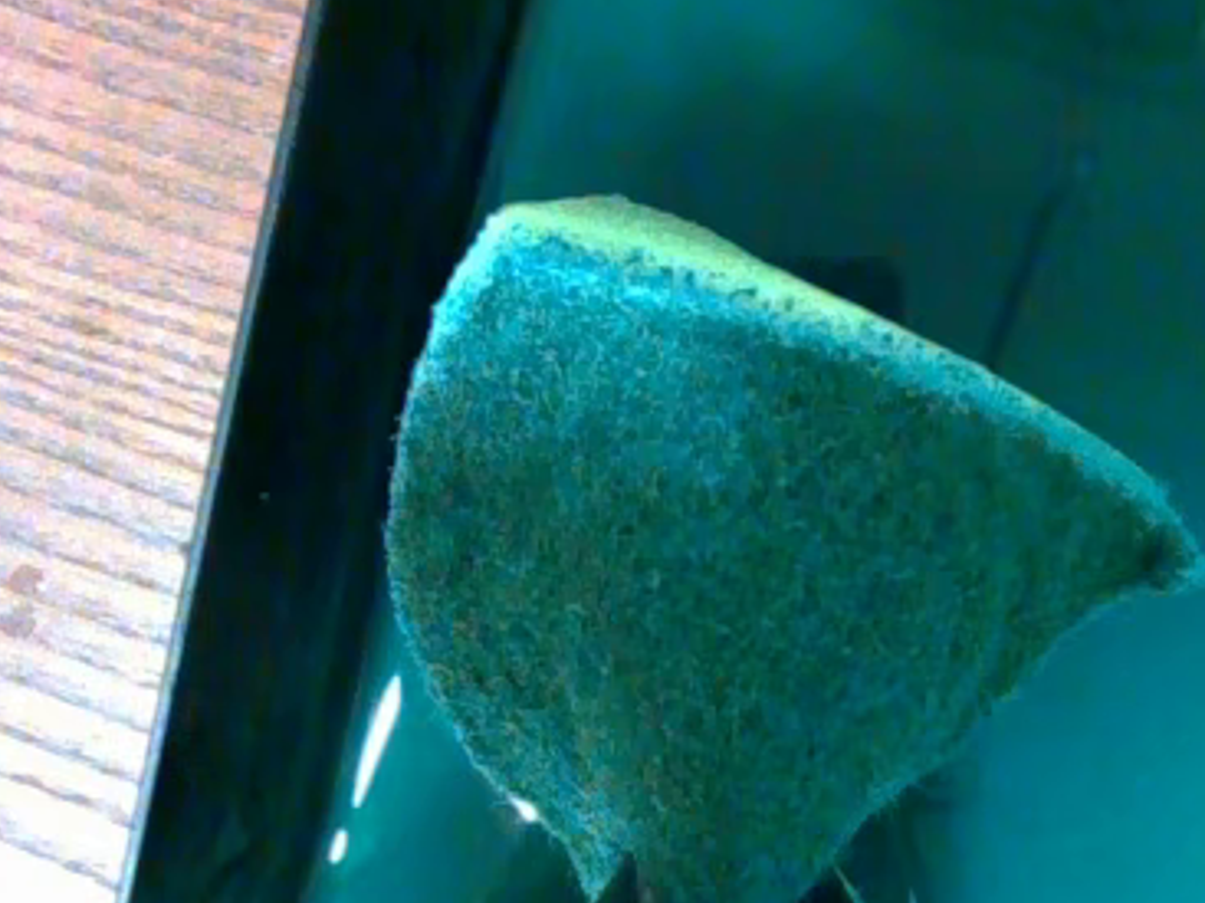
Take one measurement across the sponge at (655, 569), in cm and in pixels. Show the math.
Physical size ≈ 5.0 cm
Edges: (463, 740), (915, 339)
Size in the image = √((915 - 463)² + (740 - 339)²) = 604 px
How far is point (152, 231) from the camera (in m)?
0.131
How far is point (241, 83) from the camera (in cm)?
12.7
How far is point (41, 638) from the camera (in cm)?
14.0
